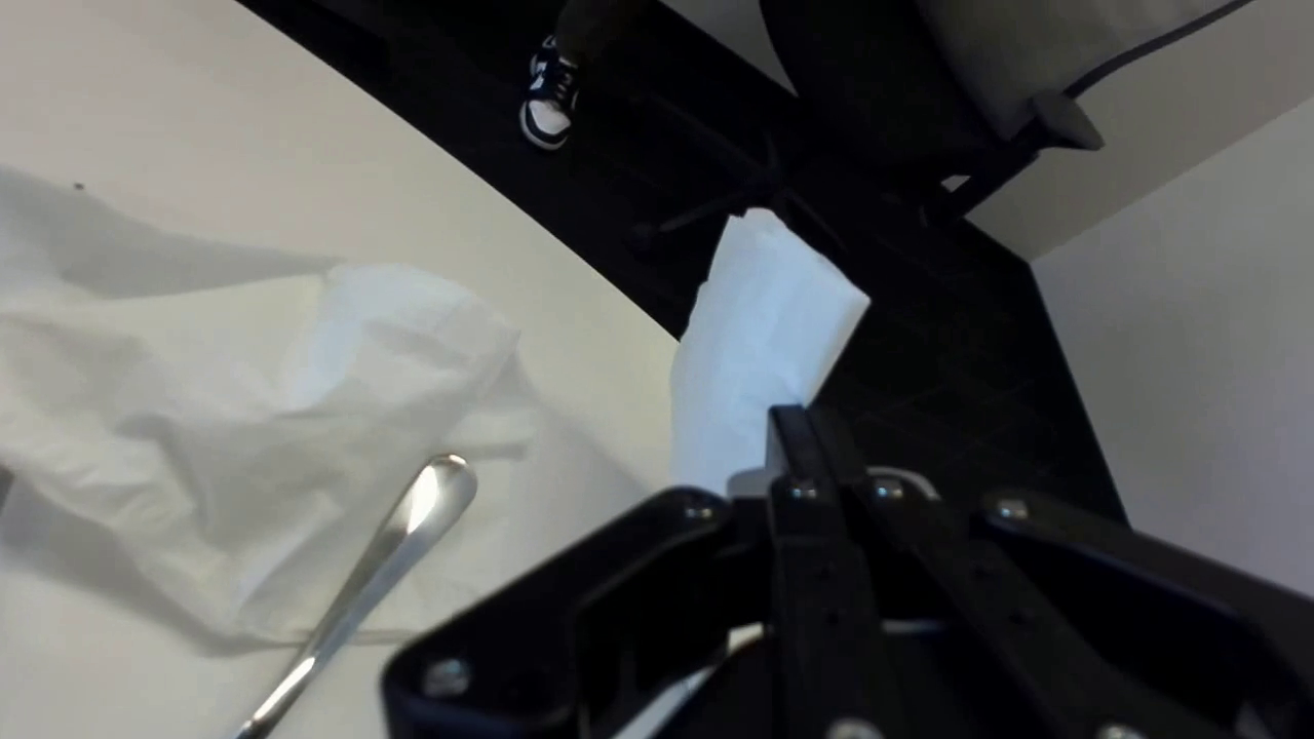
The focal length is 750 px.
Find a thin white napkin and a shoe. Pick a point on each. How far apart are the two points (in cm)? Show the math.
Thin white napkin: pixel (777, 309), depth ≈ 17.2 cm
Shoe: pixel (554, 88), depth ≈ 156.5 cm
Gap across the image ≈ 62.7 cm
Depth gap = 156.5 - 17.2 = 139.3 cm
Distance = √(gap across the image² + depth gap²) = √(62.7² + 139.3²) = 152.8 cm
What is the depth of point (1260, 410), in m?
2.109
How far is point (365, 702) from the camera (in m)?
0.080
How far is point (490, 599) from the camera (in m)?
0.099
